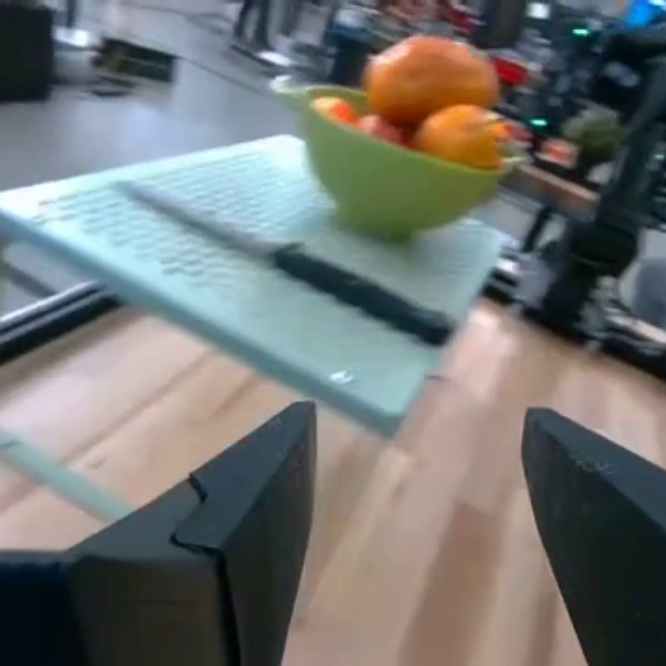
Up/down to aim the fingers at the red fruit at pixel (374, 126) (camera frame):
up
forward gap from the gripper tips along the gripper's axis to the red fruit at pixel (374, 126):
31 cm
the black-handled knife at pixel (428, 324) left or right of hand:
right
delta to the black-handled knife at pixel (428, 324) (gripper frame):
right 2 cm, then down 4 cm, then forward 20 cm
